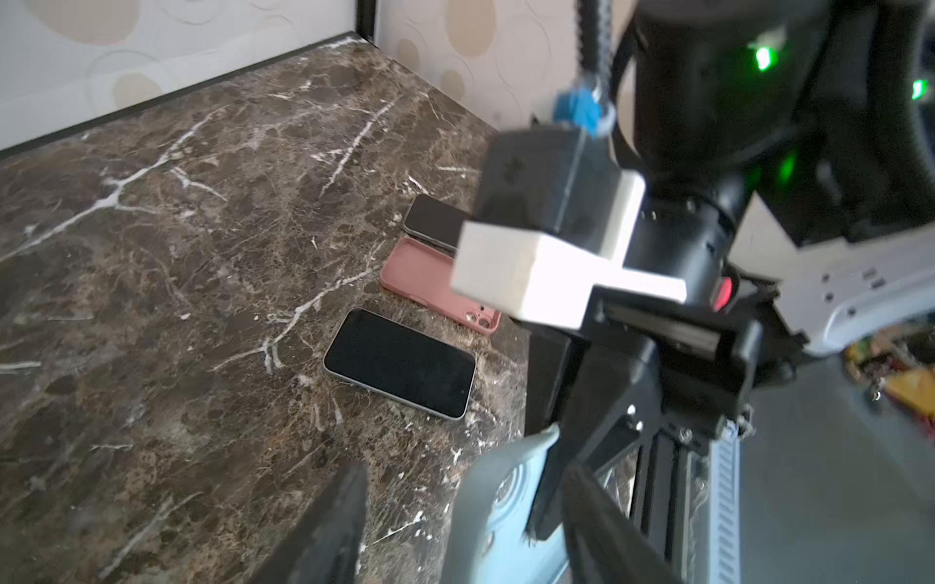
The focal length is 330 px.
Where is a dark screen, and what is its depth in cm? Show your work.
Pixel: (400, 362)
Edge pixels: (334, 336), (470, 392)
Size in the image = sqrt((470 - 334)^2 + (392 - 336)^2) = 147 px
Real size: about 14.8 cm
Depth = focal length * real size / size in the image = 330 * 14.8 / 147 = 33.2 cm
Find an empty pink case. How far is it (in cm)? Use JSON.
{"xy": [440, 288], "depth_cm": 39.3}
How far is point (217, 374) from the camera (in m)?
0.285
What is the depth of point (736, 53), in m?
0.104
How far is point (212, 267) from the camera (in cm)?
32.9
